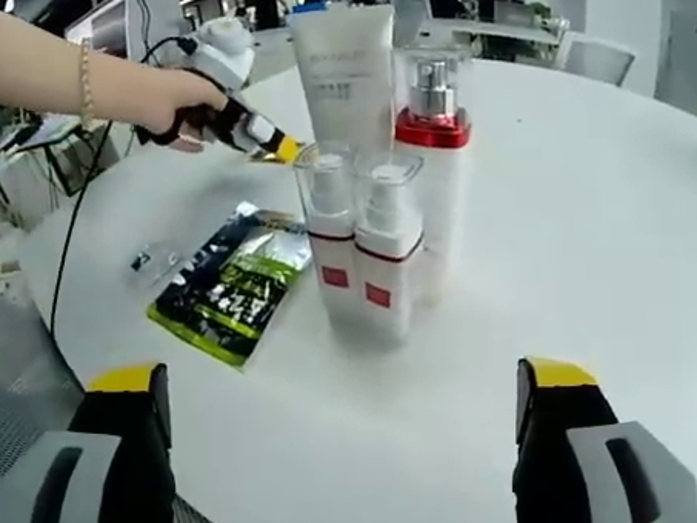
Query: What's the depth to the point at [434, 471]? Measure in cm. Use a full sentence.
Result: As far as I can tell, the point at [434, 471] is 14.7 centimetres from the camera.
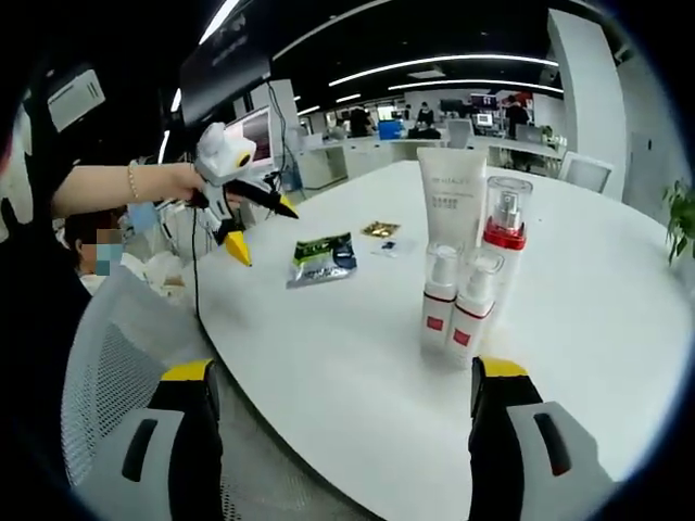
Query: What's the depth to the point at [441, 140]? Measure in cm. Use a full sentence.
Result: As far as I can tell, the point at [441, 140] is 208.4 centimetres from the camera.
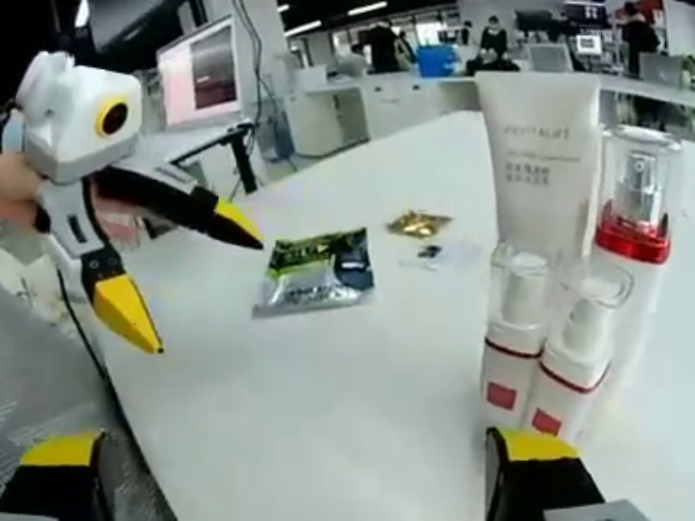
Query: What's the depth to the point at [505, 63]? Measure in cm. Use a full sentence.
Result: As far as I can tell, the point at [505, 63] is 219.9 centimetres from the camera.
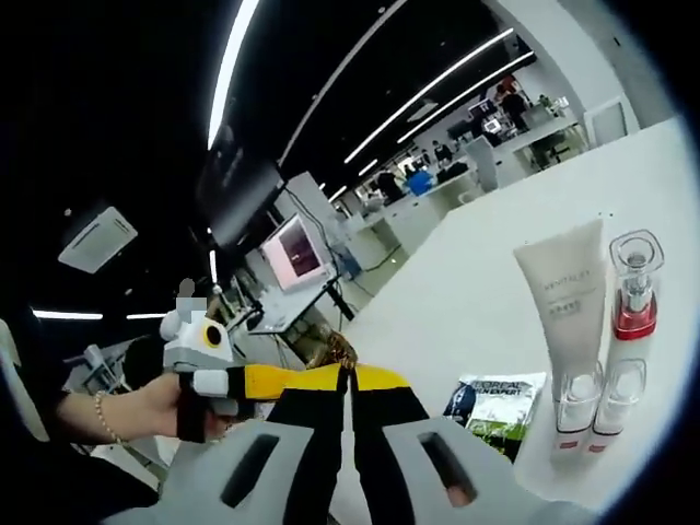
Query: What's the depth to the point at [339, 241]? Measure in cm. Use a full sentence.
Result: As far as I can tell, the point at [339, 241] is 416.5 centimetres from the camera.
